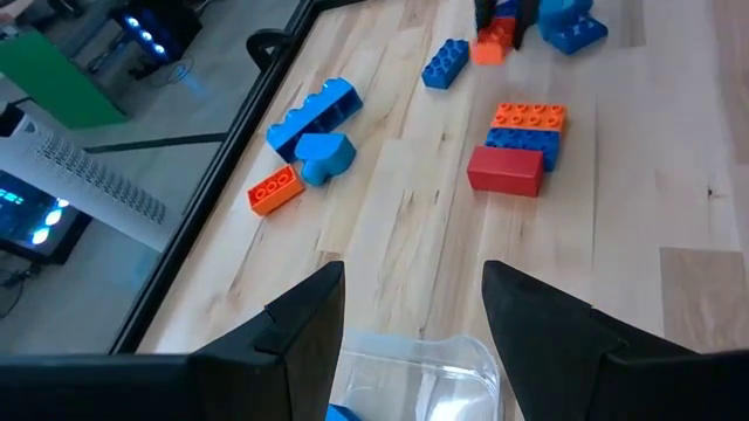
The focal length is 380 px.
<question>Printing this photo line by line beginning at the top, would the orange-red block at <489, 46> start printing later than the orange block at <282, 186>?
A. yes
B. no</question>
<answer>B. no</answer>
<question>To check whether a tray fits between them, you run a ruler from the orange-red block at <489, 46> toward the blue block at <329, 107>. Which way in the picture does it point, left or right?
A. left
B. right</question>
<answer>A. left</answer>
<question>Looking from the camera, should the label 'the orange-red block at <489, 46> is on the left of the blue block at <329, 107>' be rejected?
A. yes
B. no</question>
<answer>A. yes</answer>
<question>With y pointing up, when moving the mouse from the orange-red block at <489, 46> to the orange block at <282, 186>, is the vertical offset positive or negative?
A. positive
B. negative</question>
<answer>B. negative</answer>
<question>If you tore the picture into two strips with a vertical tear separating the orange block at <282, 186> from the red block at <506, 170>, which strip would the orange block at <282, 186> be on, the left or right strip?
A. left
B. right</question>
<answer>A. left</answer>
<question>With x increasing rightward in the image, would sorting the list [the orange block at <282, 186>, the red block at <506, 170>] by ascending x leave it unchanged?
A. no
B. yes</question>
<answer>B. yes</answer>
